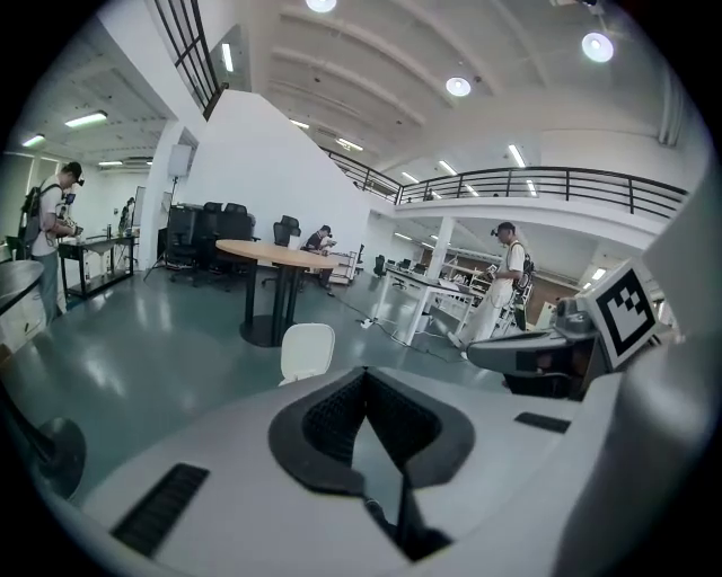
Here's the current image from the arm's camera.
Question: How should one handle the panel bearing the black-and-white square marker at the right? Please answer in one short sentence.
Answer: Hold it by its edges so that the printed pattern remains clean and unobstructed.

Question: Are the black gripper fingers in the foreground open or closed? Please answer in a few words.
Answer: Closed, with the tips touching.

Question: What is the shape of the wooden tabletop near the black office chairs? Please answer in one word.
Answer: Round

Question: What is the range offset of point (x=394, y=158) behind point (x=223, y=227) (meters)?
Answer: Looks like 3.6 meters.

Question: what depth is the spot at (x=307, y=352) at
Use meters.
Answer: Somewhere near 0.5 meters.

